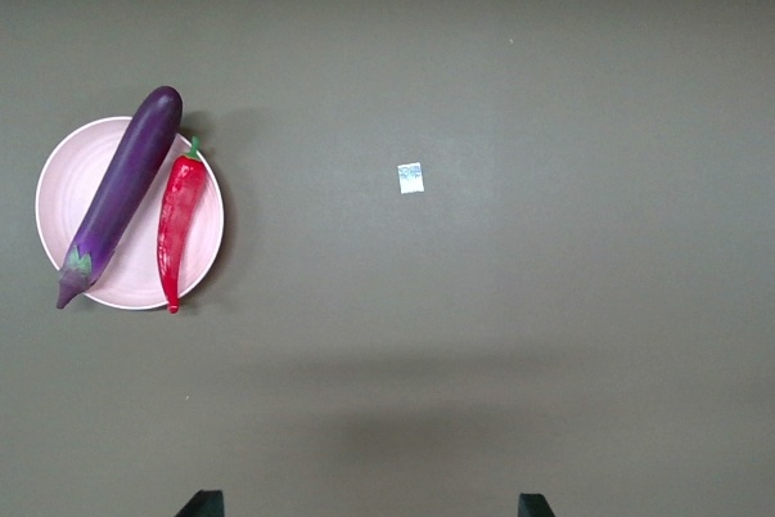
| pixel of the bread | Not in view. |
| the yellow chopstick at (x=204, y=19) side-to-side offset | Can't see any yellow chopstick. |
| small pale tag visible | Yes. |
